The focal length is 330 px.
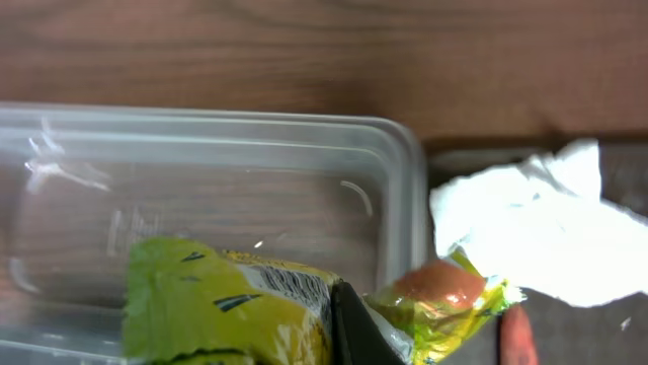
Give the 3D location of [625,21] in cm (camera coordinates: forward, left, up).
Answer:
(23.3, -21.3, 11.5)

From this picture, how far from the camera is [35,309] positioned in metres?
0.254

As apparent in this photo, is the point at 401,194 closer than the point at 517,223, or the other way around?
the point at 517,223

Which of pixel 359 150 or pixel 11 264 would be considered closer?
pixel 359 150

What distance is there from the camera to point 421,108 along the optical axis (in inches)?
9.54

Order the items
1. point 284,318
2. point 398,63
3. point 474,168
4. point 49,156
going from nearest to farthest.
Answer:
point 284,318
point 474,168
point 398,63
point 49,156

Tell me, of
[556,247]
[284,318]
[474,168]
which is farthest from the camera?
[474,168]

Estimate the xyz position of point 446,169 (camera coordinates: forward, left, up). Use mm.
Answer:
(229, -83, 9)

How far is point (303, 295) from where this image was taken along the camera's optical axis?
0.072 m

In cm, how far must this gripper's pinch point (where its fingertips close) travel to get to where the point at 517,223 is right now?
13.0

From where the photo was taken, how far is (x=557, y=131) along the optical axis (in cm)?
22.8

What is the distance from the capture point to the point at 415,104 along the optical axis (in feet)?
0.798

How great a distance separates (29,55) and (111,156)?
135 millimetres

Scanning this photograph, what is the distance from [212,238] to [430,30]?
8.99 inches

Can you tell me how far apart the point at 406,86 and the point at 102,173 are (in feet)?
0.823

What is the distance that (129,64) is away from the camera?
0.279 m

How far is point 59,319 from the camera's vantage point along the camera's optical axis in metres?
0.250

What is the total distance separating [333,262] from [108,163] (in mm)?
198

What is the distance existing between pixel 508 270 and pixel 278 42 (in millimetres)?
228

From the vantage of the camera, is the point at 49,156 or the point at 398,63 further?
the point at 49,156

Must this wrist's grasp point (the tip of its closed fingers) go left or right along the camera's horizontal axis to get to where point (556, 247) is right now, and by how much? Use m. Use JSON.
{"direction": "right", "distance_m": 0.122}

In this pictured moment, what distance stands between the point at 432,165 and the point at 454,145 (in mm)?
23

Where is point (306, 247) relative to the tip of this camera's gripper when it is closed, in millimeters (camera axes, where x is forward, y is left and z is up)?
(140, 13, -12)

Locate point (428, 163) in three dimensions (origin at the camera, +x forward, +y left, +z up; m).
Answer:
(0.232, -0.072, 0.014)

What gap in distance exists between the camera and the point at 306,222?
0.782 ft

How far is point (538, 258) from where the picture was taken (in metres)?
0.171

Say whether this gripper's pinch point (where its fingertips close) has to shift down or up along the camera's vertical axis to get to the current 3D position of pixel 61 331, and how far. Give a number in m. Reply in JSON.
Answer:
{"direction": "down", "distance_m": 0.079}
